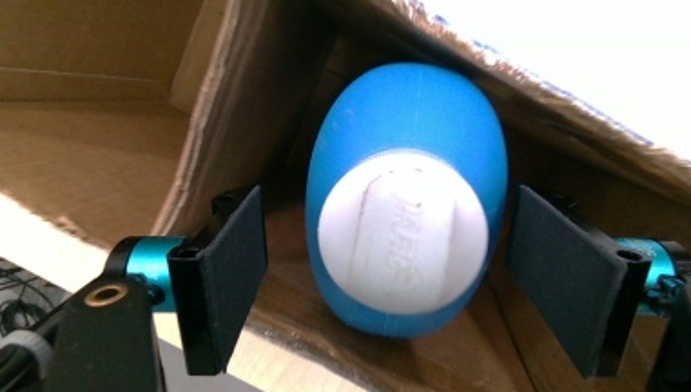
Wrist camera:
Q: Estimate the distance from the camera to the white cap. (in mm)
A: 89
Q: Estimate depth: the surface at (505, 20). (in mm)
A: 235
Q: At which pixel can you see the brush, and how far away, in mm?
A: not in frame
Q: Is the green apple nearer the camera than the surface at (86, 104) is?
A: not in this picture
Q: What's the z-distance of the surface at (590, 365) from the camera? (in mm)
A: 74
